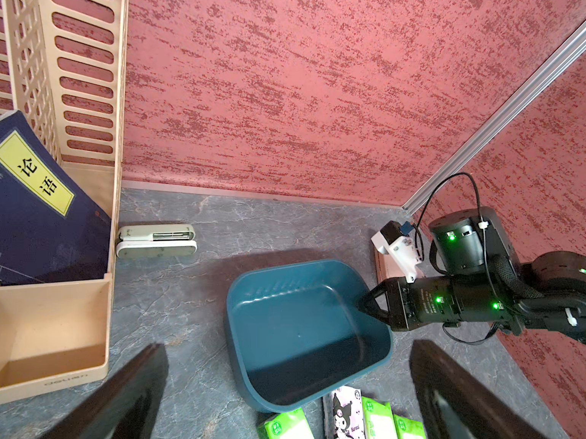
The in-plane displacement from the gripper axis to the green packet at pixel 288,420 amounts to 1mm to the left and 260mm down.
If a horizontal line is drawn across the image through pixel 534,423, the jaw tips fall above it.
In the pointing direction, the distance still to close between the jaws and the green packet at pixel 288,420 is 103mm.
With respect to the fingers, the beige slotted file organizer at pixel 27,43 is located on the left.
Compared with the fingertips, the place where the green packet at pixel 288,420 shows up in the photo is lower.
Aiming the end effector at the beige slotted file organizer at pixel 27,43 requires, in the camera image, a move up.
